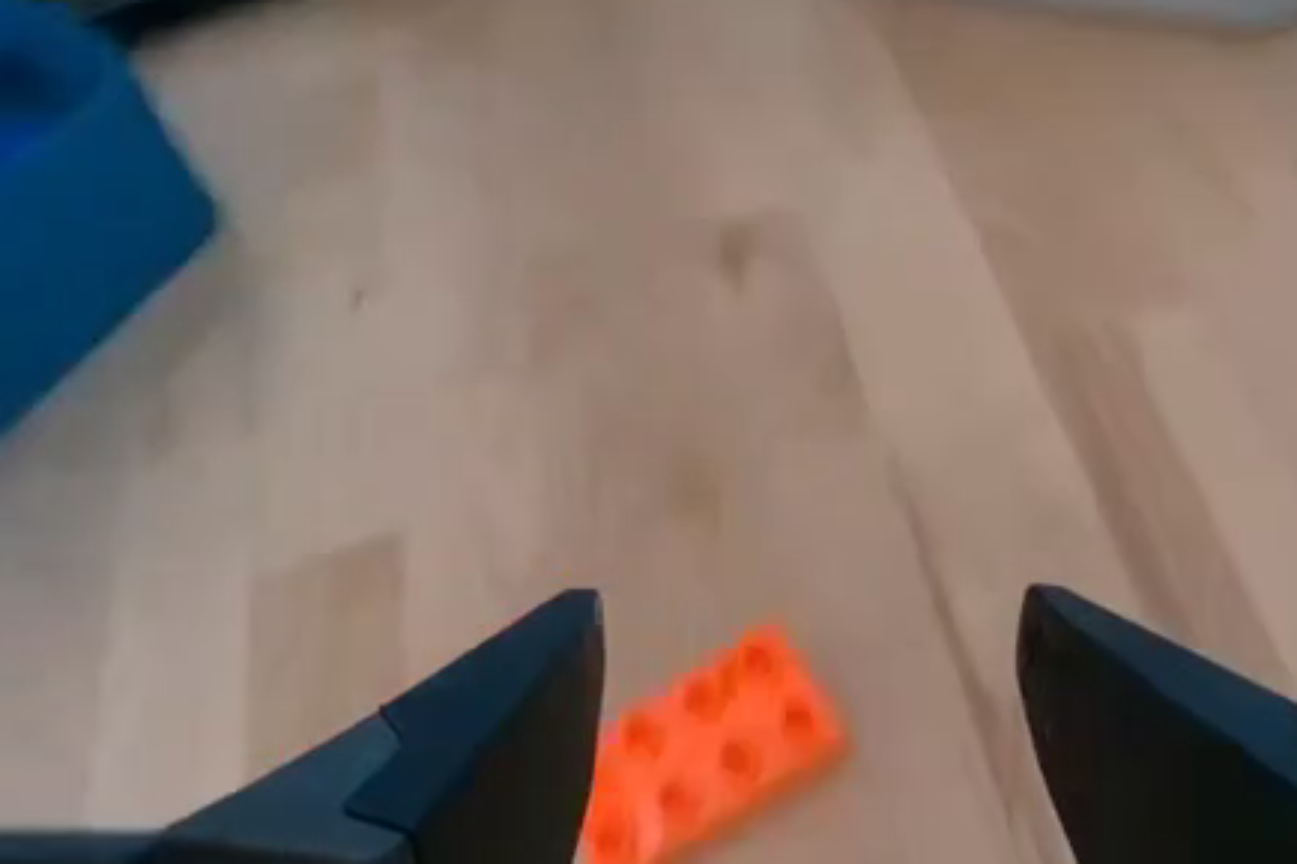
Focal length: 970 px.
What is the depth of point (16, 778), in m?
0.265
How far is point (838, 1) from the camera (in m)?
0.349
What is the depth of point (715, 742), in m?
0.219
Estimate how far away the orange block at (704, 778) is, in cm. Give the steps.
Physical size ≈ 3.3 cm
Edges: (653, 698), (734, 824)
Apparent size = √((734 − 653)² + (824 − 698)²) = 150 px
Depth = focal length × physical size ÷ apparent size = 970 × 3.3 ÷ 150 = 21.3 cm
